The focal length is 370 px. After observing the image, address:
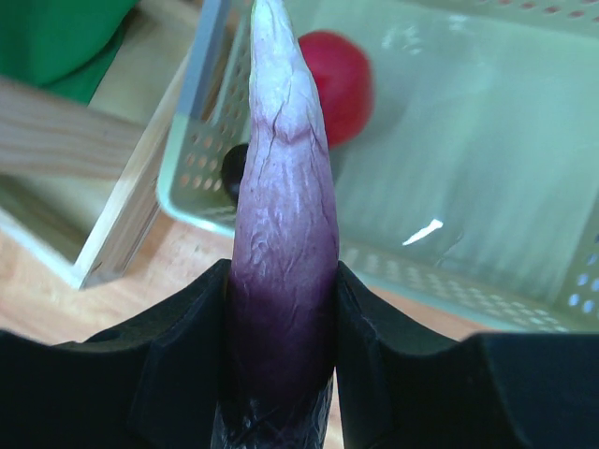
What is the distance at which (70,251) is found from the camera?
308mm

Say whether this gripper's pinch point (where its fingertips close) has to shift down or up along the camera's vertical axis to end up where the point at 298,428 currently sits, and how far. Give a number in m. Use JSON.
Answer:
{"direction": "down", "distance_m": 0.045}

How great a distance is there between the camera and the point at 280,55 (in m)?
0.104

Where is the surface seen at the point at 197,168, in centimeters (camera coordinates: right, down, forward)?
(-7.1, -3.8, 26.0)

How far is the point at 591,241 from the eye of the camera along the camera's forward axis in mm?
244

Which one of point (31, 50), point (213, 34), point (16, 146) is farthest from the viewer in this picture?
point (31, 50)

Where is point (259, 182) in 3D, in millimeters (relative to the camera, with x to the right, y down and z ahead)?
(-11, -12, 109)

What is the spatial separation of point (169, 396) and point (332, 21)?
29.6 cm

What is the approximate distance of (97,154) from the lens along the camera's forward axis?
24.7 cm

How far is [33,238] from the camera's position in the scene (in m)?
0.301

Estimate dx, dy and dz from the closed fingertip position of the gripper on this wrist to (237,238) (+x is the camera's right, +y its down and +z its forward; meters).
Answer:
(-0.012, -0.014, -0.034)

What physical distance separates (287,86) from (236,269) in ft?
0.188

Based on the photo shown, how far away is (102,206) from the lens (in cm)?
33.9

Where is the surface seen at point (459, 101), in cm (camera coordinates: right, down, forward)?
(12.2, -9.0, 27.1)

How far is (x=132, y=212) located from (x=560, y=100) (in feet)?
1.094

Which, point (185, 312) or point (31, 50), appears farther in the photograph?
point (31, 50)

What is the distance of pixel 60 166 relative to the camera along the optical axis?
227mm

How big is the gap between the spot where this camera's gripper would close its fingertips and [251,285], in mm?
40

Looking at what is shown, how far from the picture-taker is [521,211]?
0.869 ft

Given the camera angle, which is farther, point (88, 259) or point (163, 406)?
point (88, 259)

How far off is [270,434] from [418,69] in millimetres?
266

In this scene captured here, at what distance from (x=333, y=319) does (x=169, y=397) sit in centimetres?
5.9

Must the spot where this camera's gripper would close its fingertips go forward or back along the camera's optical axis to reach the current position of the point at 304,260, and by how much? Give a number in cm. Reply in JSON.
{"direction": "back", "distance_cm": 4.0}

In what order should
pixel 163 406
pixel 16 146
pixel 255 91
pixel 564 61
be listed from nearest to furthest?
pixel 163 406, pixel 255 91, pixel 16 146, pixel 564 61

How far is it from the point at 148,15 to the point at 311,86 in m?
0.291

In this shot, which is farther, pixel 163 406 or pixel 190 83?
pixel 190 83

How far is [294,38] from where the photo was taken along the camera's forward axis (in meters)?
0.106
